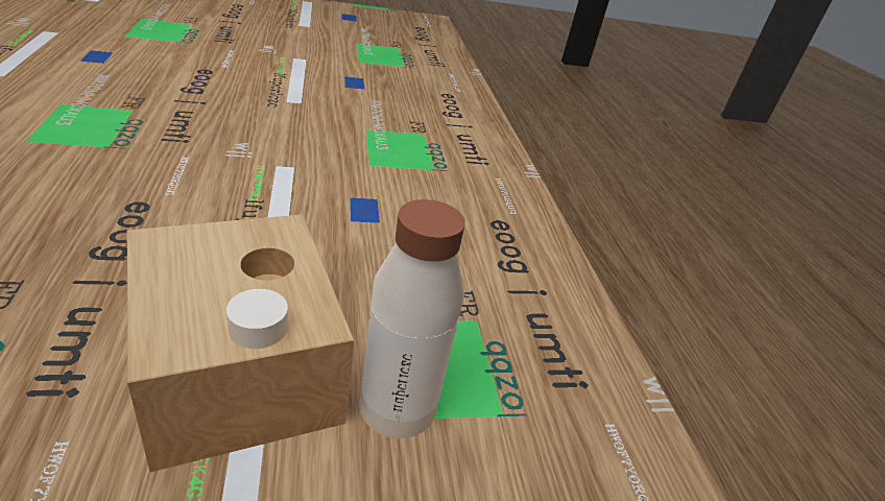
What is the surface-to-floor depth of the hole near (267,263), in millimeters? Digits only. 19
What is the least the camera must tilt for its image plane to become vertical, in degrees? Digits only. 36
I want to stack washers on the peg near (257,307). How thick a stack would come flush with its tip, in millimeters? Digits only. 13
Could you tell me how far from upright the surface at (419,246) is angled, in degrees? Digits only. 0
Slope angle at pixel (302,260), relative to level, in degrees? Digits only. 0
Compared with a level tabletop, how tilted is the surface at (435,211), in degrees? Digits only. 0
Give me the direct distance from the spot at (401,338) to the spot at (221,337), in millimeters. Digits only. 83
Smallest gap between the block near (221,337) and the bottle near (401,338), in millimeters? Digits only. 10
